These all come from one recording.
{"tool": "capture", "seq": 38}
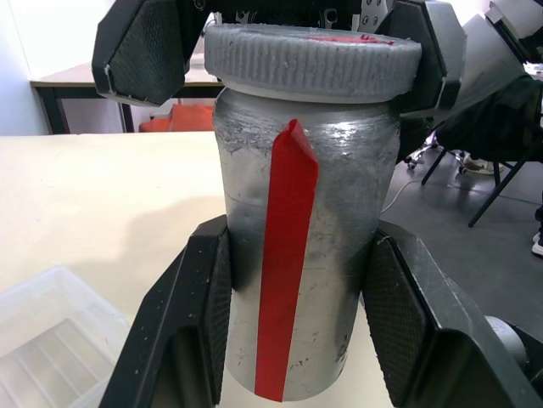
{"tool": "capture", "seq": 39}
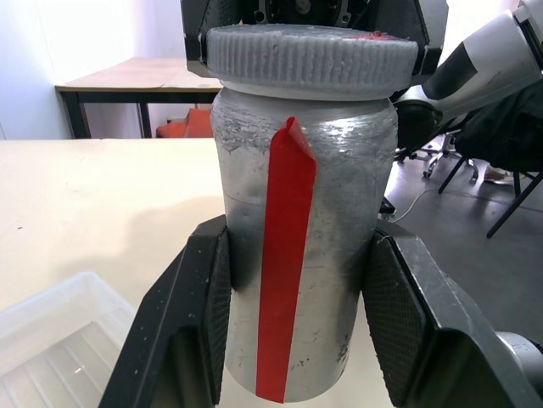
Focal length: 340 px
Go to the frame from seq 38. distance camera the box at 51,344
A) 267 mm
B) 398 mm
A)
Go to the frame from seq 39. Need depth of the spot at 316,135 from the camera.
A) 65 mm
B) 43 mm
A)
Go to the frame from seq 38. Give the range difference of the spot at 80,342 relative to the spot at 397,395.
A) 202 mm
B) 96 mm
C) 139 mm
A)
